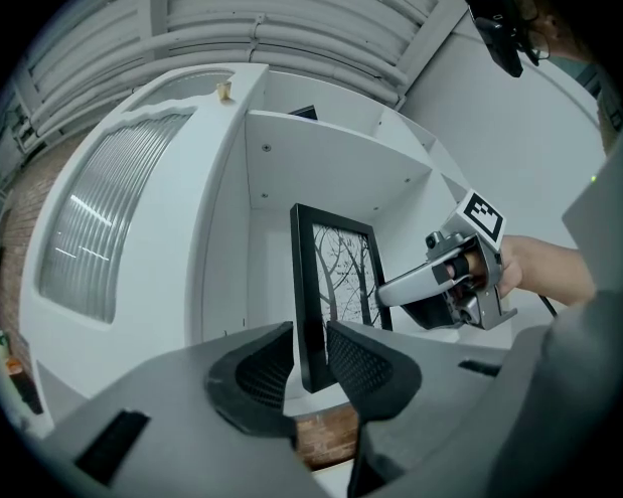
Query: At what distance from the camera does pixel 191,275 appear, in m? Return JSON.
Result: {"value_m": 0.074}
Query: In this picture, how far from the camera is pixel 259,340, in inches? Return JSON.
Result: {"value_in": 3.0}
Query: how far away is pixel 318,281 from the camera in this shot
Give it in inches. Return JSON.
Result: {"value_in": 4.7}
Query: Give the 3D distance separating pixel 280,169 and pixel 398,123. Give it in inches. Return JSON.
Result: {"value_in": 16.6}
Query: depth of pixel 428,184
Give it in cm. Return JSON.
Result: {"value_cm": 29.1}
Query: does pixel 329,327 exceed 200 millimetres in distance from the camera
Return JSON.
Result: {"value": false}
